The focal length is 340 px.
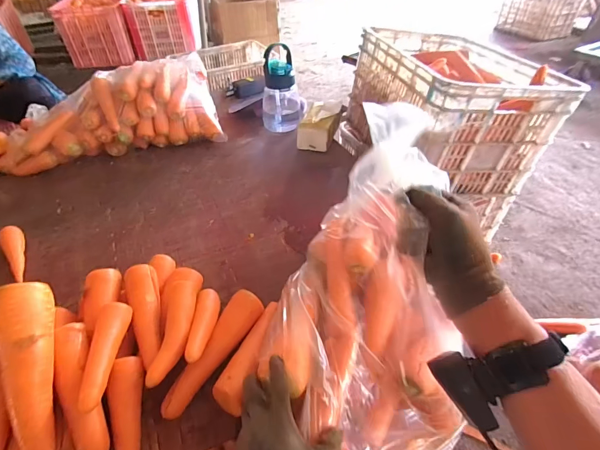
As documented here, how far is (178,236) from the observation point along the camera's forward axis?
71.1 centimetres

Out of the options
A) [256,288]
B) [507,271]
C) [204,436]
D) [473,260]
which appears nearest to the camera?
[473,260]

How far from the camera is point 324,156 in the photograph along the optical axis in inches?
35.99

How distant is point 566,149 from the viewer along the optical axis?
1555 mm

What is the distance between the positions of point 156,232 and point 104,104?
42.3 centimetres

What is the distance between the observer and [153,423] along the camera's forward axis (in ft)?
1.475

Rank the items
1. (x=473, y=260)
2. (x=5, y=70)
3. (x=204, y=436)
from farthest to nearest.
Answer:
1. (x=5, y=70)
2. (x=204, y=436)
3. (x=473, y=260)

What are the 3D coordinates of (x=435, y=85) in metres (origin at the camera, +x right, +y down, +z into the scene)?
(0.267, -0.277, 0.709)

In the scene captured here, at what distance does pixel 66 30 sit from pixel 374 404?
82.74 inches

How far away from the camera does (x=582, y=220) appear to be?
122.4 centimetres

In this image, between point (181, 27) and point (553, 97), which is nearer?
point (553, 97)

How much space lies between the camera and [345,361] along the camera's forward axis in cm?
43.5

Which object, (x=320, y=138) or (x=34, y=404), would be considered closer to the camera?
(x=34, y=404)

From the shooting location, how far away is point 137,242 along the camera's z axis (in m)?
0.693

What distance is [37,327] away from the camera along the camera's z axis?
15.16 inches

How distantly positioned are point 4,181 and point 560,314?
1556mm

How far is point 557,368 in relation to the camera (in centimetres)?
28.8

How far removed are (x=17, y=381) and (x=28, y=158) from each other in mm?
735

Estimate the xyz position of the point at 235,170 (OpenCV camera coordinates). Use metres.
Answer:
(-0.170, -0.141, 0.882)

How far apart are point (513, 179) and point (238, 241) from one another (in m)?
0.680

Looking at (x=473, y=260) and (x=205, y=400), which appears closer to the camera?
(x=473, y=260)

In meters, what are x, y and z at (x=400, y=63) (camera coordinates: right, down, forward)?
(0.231, -0.374, 0.824)

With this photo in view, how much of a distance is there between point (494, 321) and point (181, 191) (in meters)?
0.707
